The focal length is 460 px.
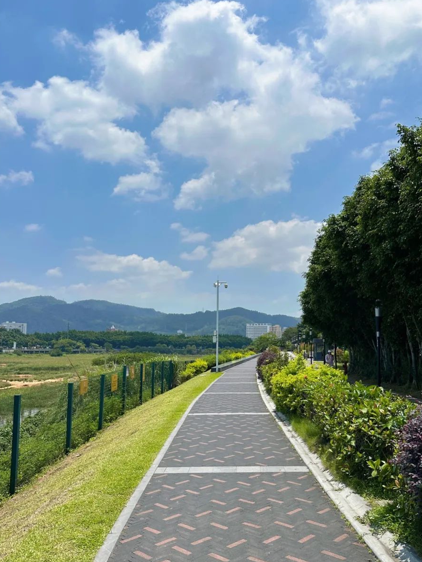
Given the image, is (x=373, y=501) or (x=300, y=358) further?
(x=300, y=358)

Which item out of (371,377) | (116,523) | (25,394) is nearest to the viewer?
(116,523)

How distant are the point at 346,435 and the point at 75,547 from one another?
12.0 feet

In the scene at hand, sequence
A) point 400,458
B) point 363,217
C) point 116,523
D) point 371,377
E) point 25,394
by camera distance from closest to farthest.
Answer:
point 400,458 < point 116,523 < point 25,394 < point 363,217 < point 371,377

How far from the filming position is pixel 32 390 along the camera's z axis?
11271mm

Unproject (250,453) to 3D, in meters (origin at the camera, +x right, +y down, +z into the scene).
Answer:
(0.70, 3.05, 8.00)

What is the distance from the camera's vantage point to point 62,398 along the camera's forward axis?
1249 centimetres

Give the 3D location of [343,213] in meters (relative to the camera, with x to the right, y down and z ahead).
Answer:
(5.31, -2.67, 18.32)

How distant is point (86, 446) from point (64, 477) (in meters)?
3.90

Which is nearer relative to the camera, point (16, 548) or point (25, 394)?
point (16, 548)

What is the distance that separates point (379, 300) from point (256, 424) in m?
6.82

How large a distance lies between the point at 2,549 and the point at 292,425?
21.4 feet

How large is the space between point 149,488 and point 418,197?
28.4ft

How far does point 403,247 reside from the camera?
11.6 metres

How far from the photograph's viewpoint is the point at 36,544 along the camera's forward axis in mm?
4514

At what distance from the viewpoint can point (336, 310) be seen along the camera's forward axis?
73.2 feet

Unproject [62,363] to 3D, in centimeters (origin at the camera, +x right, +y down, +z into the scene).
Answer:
(-1502, 844, 4687)

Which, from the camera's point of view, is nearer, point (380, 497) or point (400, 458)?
point (400, 458)

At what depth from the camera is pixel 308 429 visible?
342 inches

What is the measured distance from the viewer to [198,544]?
14.2 ft

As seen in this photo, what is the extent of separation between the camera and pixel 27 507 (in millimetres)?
6989

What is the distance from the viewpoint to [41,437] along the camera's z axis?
1122 cm

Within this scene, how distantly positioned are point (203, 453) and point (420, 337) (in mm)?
11508
